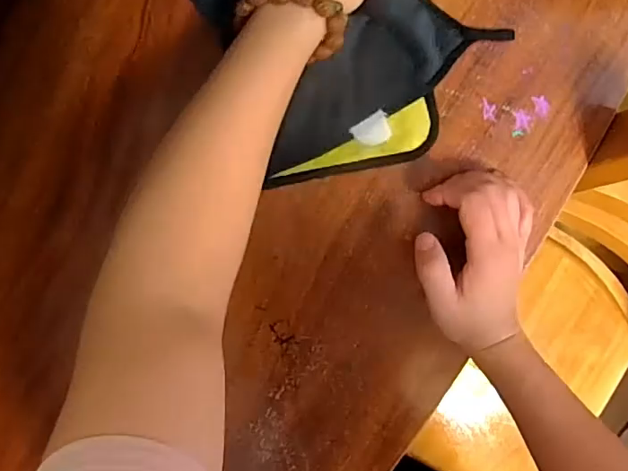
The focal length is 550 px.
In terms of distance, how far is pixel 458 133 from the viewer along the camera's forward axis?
42.0cm

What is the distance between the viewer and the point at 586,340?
0.778 m

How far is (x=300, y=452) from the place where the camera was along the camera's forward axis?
46.7cm

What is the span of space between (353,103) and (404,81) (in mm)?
43

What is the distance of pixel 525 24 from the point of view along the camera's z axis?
406 millimetres

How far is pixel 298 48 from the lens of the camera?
1.154 feet

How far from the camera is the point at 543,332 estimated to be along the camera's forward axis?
767 millimetres

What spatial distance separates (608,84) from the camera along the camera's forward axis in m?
0.412

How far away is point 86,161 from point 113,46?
0.099 m

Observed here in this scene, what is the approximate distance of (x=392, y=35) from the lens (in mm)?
400

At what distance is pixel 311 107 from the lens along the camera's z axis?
413 millimetres

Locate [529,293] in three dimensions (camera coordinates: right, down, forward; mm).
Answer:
(312, 81, 756)

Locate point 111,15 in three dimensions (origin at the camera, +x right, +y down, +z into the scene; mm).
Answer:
(-171, -187, 418)

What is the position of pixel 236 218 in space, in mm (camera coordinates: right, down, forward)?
(-45, -10, 318)

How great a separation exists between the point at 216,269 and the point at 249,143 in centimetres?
7.8

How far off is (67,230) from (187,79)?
0.167 metres
